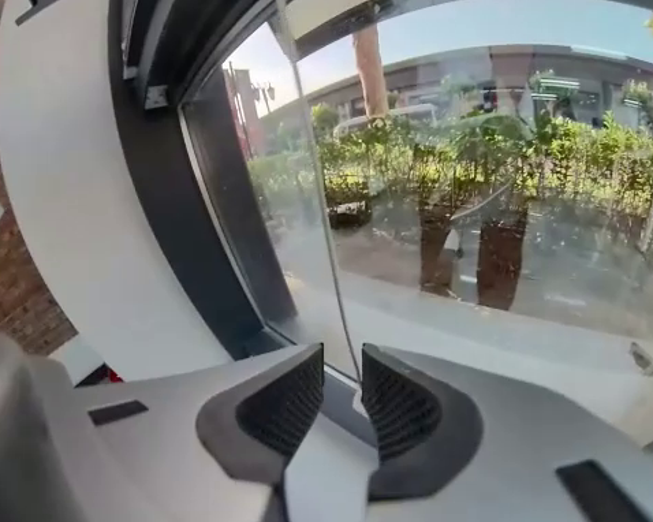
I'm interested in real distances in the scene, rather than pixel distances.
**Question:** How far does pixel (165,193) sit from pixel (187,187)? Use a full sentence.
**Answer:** distance from pixel (187,187) to pixel (165,193) is roughly 1.7 inches

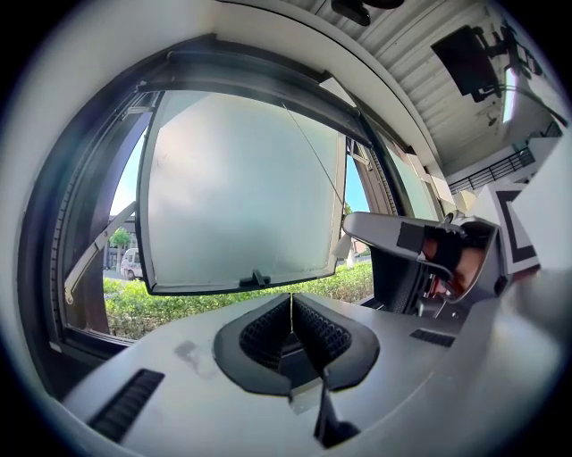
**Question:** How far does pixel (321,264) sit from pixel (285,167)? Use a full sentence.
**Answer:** distance from pixel (285,167) to pixel (321,264) is roughly 18.7 inches

